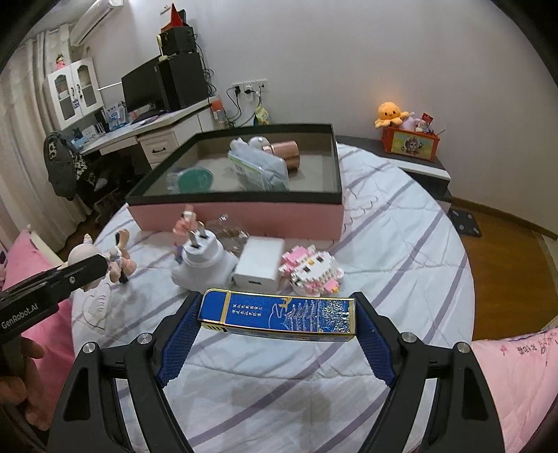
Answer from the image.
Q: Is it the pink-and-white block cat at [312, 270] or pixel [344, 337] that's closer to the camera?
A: pixel [344, 337]
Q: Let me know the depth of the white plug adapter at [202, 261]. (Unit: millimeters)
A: about 172 mm
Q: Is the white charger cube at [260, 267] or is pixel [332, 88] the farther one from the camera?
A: pixel [332, 88]
